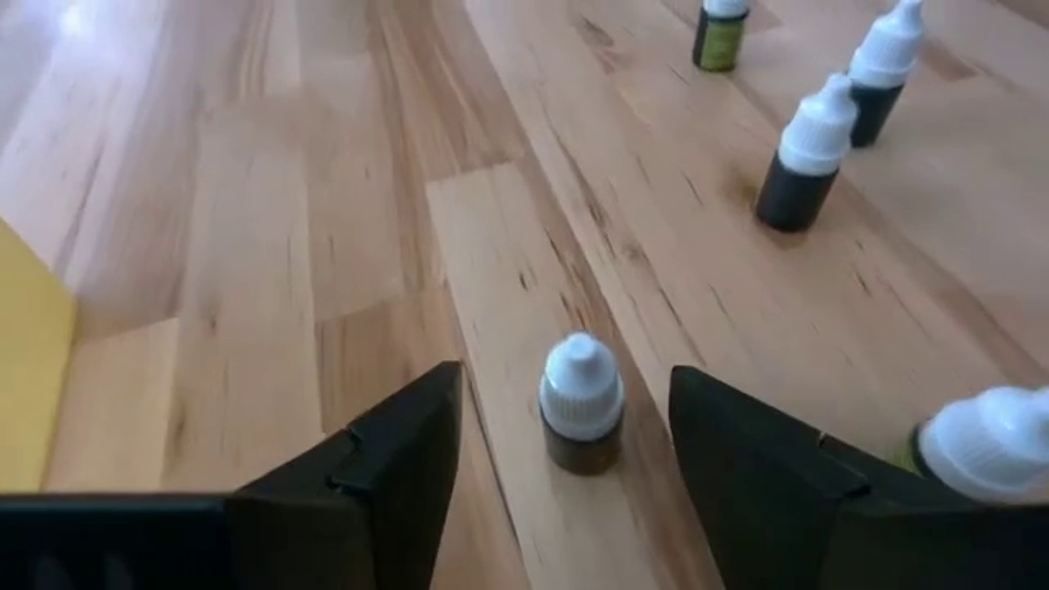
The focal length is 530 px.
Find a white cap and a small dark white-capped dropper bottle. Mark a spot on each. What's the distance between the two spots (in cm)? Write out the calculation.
White cap: at (581, 385), depth: about 10.1 cm
Small dark white-capped dropper bottle: at (813, 141), depth: about 14.5 cm
Difference in the image plane: about 9.1 cm
Depth difference = 14.5 - 10.1 = 4.4 cm
Straight-line distance = sqrt(difference in the image plane^2 + depth difference^2) = sqrt(9.1^2 + 4.4^2) = 10.1 cm
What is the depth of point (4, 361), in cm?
14.2
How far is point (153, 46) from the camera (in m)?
0.281
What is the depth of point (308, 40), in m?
0.269
